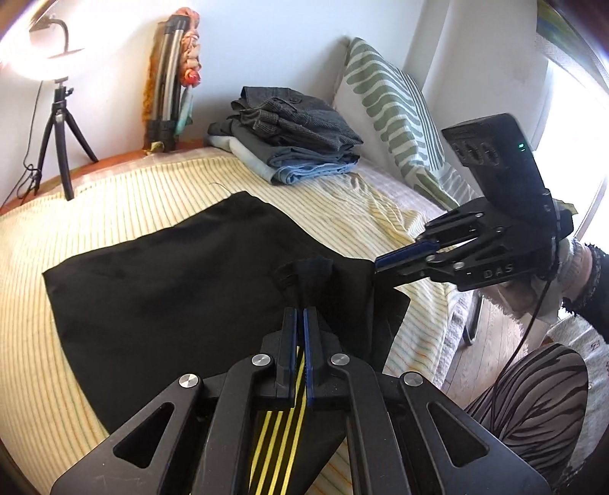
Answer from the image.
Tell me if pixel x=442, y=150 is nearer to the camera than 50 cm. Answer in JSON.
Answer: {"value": false}
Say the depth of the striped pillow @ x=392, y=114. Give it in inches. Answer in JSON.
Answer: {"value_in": 21.4}
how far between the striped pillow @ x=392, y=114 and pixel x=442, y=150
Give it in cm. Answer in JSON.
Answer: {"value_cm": 48.5}
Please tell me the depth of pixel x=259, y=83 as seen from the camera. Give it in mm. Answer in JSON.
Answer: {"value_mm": 471}
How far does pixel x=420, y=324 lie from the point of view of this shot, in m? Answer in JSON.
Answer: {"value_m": 0.205}
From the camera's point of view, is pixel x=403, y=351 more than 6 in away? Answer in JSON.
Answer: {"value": true}
